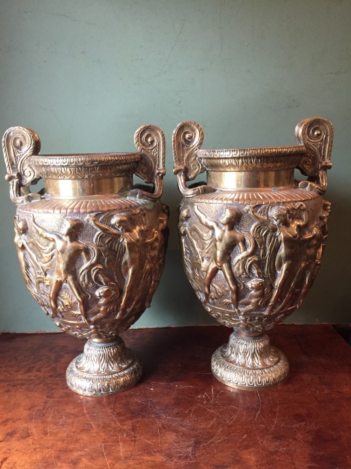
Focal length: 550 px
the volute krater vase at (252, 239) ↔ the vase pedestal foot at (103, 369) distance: 254mm
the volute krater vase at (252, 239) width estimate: 168mm
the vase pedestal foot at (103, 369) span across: 95mm
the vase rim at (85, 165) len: 119mm
